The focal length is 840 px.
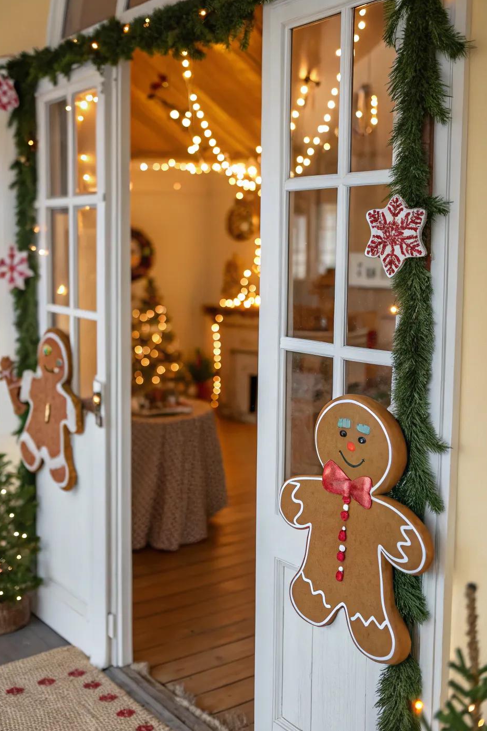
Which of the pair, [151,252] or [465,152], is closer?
[465,152]

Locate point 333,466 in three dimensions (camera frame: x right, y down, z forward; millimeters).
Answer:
(246, 275, 2293)

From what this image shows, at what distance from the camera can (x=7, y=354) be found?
13.6 ft

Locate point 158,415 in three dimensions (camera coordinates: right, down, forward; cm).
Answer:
(-52, 30, 505)

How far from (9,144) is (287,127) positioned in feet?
6.52

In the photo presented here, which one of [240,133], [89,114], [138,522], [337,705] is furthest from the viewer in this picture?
[240,133]

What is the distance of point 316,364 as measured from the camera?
246cm

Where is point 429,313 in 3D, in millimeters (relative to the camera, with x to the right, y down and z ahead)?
(458, -127, 2061)

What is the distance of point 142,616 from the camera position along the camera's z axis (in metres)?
3.99

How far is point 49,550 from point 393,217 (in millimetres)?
2608

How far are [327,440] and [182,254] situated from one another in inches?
268

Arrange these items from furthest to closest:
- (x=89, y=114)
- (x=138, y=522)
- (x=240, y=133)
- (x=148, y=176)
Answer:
(x=148, y=176) → (x=240, y=133) → (x=138, y=522) → (x=89, y=114)

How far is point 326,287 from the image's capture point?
8.08 feet

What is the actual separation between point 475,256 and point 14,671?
8.43ft

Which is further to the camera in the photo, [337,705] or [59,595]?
[59,595]

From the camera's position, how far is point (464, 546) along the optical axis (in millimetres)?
2071

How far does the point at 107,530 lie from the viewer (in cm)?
349

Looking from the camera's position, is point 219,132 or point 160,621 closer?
point 160,621

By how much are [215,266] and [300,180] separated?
21.6ft

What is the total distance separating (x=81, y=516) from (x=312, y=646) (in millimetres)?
1494

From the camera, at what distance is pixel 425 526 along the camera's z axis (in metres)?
2.08

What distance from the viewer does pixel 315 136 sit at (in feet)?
8.01

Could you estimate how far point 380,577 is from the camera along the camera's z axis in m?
2.18
